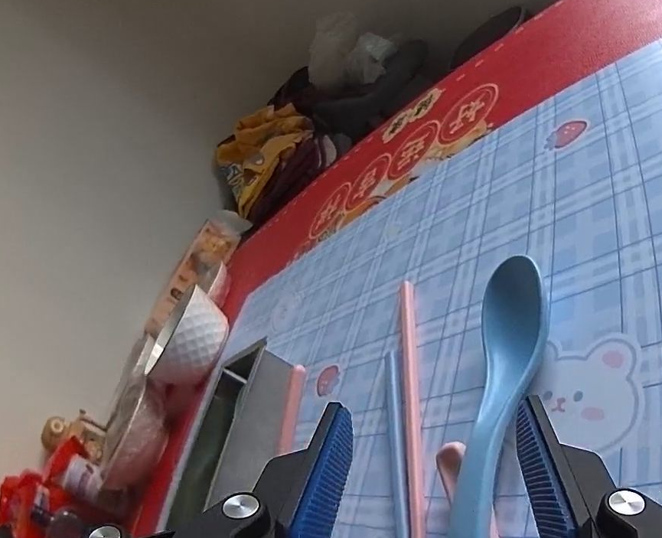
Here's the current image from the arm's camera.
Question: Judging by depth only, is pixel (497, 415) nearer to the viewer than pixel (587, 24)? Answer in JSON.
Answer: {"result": true}

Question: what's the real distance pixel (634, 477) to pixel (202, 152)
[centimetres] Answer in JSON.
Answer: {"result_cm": 123.1}

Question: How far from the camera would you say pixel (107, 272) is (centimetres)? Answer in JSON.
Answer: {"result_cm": 96.8}

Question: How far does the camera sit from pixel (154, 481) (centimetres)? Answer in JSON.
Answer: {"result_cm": 58.7}

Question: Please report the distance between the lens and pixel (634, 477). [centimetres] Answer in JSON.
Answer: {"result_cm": 11.2}

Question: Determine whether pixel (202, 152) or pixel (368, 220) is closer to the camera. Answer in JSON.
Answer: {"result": "pixel (368, 220)"}

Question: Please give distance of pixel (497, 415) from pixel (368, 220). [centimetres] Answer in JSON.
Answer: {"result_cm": 29.7}

